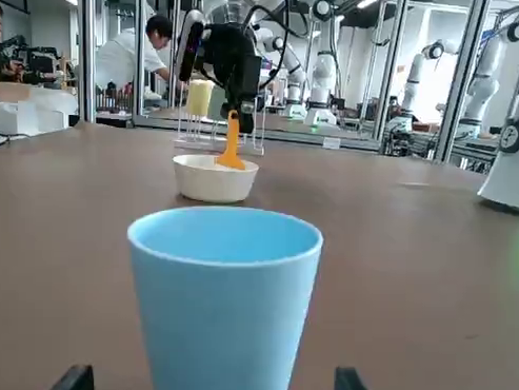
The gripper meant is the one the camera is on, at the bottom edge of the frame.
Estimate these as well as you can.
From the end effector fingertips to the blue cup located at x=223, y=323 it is 3.2 centimetres.
